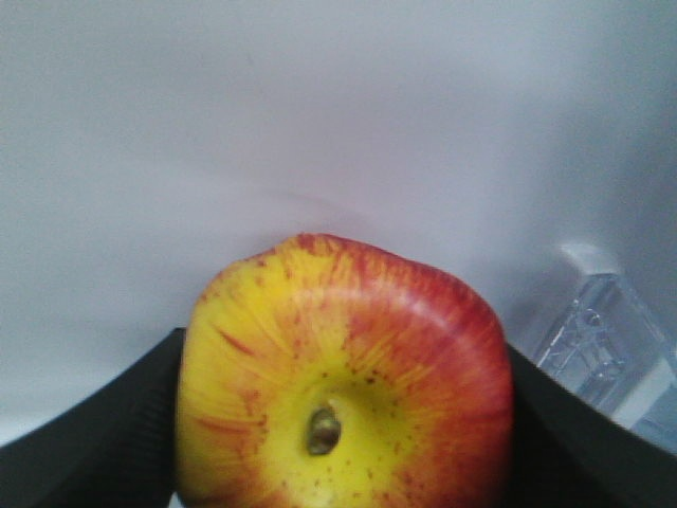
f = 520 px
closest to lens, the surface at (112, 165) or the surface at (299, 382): surface at (299, 382)
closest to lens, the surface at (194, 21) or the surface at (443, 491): surface at (443, 491)
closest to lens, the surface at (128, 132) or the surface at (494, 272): surface at (128, 132)
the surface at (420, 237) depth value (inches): 5.8
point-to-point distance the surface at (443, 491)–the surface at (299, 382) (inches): 1.2
